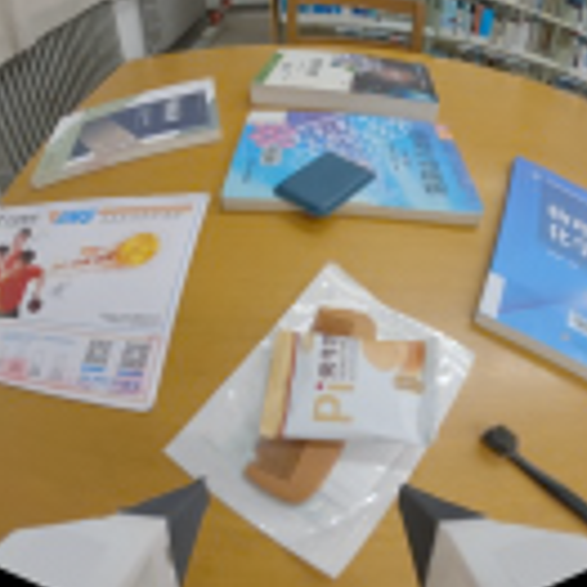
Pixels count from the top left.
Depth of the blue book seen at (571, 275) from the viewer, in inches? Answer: 11.8 inches
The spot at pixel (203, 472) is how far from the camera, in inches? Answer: 8.6 inches
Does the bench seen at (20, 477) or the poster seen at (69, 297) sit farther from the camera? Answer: the poster
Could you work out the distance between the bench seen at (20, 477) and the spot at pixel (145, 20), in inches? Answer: 120.1 inches
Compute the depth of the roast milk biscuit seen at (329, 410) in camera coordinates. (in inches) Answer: 8.8 inches
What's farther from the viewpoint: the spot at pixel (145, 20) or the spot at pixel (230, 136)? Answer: the spot at pixel (145, 20)
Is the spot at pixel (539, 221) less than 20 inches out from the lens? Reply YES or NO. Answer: YES
